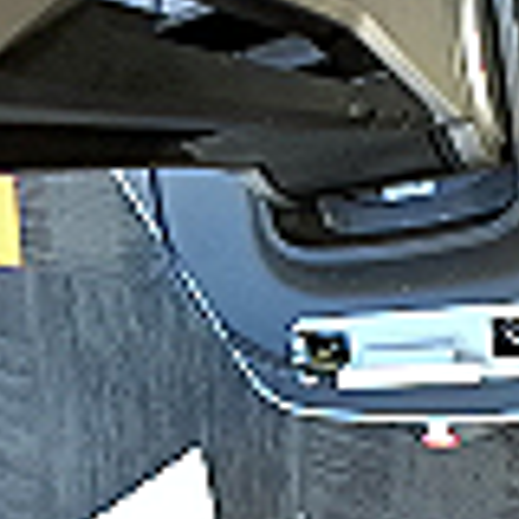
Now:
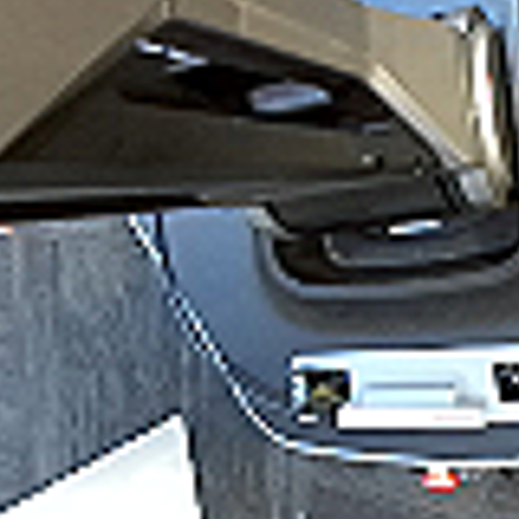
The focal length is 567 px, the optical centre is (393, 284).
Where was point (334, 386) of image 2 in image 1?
[333, 351]
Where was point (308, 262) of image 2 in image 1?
[306, 229]
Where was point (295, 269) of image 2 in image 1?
[293, 236]
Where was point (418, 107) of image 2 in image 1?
[404, 56]
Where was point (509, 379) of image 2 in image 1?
[503, 334]
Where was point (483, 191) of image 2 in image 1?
[476, 150]
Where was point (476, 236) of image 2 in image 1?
[471, 198]
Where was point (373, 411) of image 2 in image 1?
[372, 371]
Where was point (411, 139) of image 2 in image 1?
[399, 89]
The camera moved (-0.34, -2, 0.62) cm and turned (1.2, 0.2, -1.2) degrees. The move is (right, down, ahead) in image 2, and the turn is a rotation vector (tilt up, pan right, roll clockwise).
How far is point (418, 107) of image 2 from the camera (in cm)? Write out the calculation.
In image 1: (404, 56)
Lens distortion: small
Corrected for the turn = (404, 56) rotated by (-1.2, -0.2, 1.2) degrees = (407, 70)
Shift in y = 70 − 107 = -37 px
Pixels from centre = 70 − 284 = -214 px
Depth = (focal length × move down − pixels from centre × move ahead) ÷ shift = (567 × (-2) − (-214) × 0.62) ÷ (-37) = (-1134 − (-132.68)) ÷ (-37) = -1001.32 ÷ (-37) = 27.1 cm
